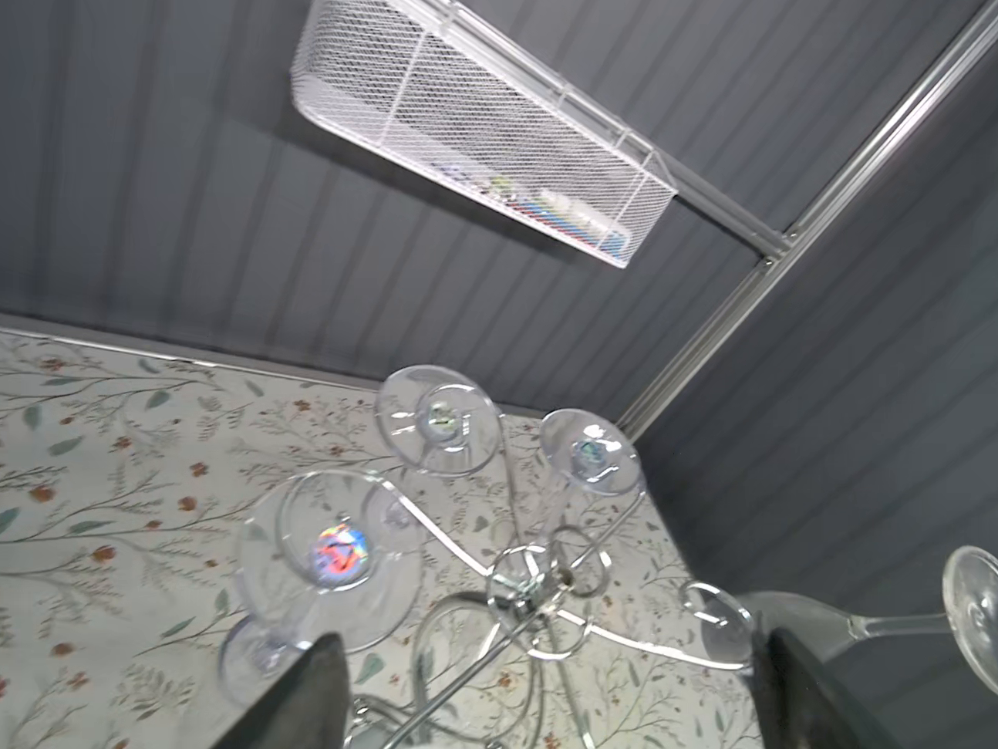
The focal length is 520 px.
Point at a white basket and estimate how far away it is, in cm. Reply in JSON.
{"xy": [394, 79], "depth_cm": 42.1}
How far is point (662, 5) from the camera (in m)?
0.57
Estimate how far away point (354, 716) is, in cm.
46.0
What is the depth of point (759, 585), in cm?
85.9
